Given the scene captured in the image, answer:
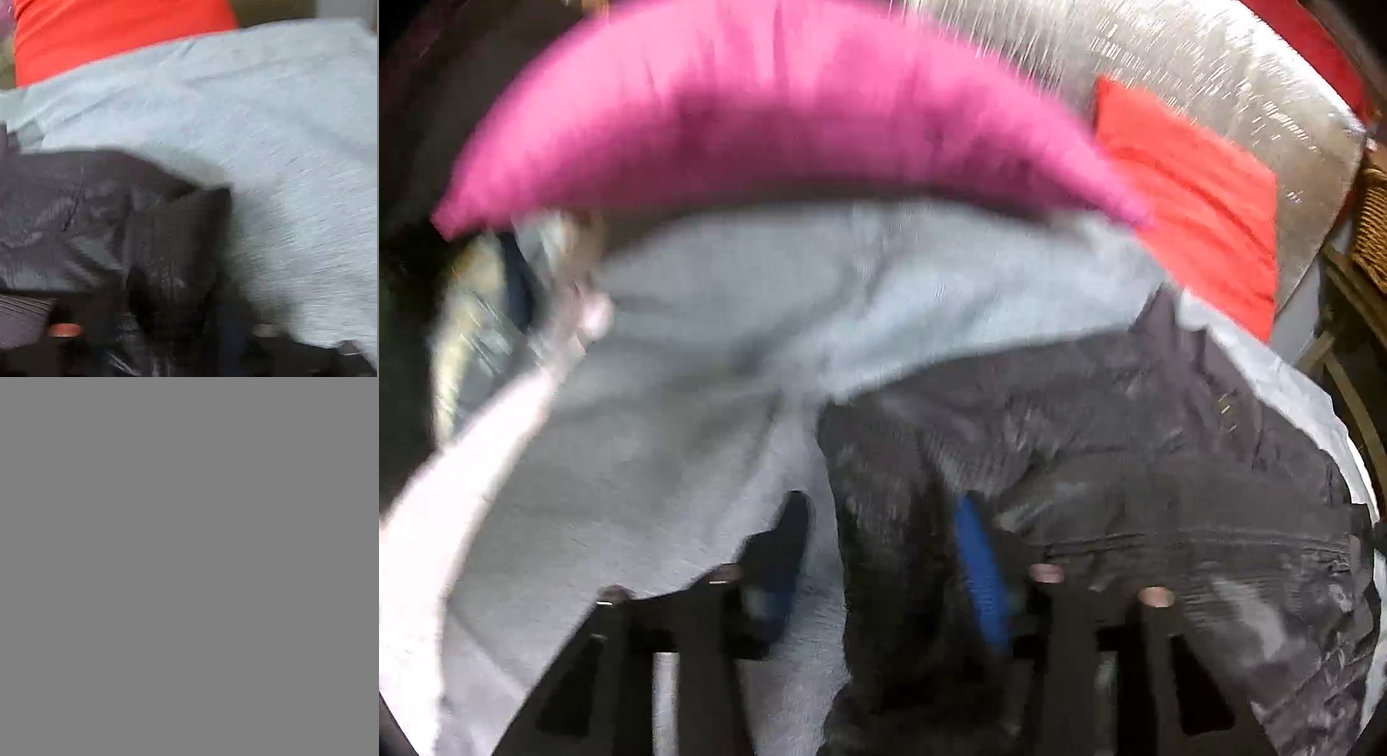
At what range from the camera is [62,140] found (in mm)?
255

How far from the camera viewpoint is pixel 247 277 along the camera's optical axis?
0.457 feet

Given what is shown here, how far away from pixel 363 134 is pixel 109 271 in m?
0.193

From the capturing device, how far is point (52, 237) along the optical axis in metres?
0.171

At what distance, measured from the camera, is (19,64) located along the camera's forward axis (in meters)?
0.409

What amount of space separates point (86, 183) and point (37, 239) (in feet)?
0.178

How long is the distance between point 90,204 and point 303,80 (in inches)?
8.08

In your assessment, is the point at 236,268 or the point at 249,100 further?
the point at 249,100

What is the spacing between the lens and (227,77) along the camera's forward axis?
0.252 m

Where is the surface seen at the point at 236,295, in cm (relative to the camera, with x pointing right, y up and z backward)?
(2.5, -5.4, -13.5)

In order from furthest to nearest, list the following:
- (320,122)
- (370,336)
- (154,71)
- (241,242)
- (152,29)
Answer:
(152,29) → (154,71) → (320,122) → (241,242) → (370,336)

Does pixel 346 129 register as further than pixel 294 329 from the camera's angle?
Yes

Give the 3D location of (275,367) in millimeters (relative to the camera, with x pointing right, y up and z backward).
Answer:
(25, -48, -62)

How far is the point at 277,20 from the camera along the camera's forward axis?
0.538 m

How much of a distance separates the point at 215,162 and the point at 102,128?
0.393 feet

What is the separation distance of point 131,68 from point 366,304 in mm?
318

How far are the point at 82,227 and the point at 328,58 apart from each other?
27.2 centimetres

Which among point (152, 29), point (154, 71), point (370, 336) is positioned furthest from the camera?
point (152, 29)

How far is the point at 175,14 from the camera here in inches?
14.62

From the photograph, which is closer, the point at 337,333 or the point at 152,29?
the point at 337,333

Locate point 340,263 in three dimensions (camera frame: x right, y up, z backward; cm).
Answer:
(8.2, -3.8, -13.1)

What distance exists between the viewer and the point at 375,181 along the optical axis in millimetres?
153

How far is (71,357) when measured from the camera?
65mm
